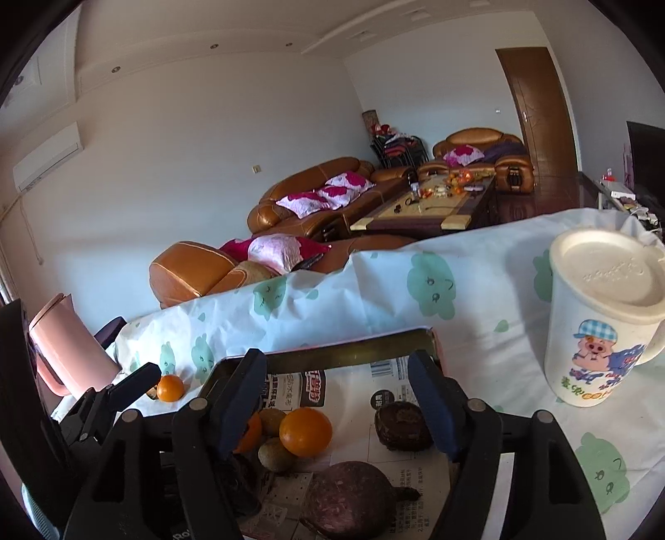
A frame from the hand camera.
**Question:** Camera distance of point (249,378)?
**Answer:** about 9.4 cm

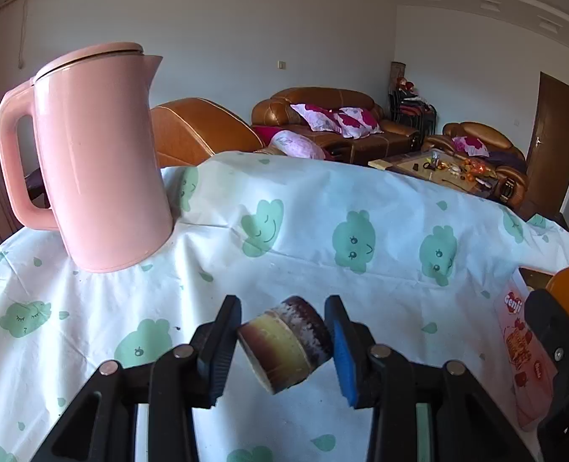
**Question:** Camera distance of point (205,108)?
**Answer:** about 108.4 cm

